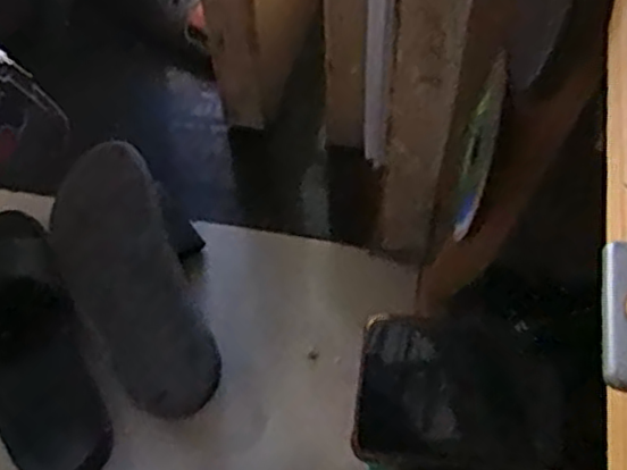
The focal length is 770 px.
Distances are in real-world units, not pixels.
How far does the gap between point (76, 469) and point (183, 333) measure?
0.14 m

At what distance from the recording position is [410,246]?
70.3cm

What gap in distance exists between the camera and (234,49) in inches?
27.78

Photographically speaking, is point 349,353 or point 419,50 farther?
point 349,353

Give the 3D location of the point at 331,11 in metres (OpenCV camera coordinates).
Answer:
(0.015, -0.189, 0.644)

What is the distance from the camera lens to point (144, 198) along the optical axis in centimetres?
70.4

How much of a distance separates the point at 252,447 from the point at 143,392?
0.338 feet

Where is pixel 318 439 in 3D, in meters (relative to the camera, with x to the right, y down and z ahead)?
(0.004, 0.175, 0.658)

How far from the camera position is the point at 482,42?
46.7 centimetres

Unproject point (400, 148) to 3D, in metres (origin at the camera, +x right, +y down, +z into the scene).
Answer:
(0.067, -0.068, 0.595)

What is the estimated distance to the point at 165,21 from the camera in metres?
0.89

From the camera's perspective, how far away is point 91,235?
688mm

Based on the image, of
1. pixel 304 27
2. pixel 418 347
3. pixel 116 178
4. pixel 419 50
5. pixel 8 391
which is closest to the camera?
pixel 419 50

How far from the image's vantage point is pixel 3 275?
26.53 inches

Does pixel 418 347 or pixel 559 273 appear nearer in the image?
pixel 559 273

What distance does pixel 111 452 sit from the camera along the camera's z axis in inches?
24.88

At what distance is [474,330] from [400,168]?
0.472 ft

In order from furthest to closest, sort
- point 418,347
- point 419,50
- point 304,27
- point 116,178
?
1. point 304,27
2. point 116,178
3. point 418,347
4. point 419,50

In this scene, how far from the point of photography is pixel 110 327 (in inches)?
25.90

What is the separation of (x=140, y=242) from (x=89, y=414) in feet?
0.50

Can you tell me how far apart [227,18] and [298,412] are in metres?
0.35

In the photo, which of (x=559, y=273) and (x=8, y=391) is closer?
(x=559, y=273)

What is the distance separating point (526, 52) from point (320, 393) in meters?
0.36
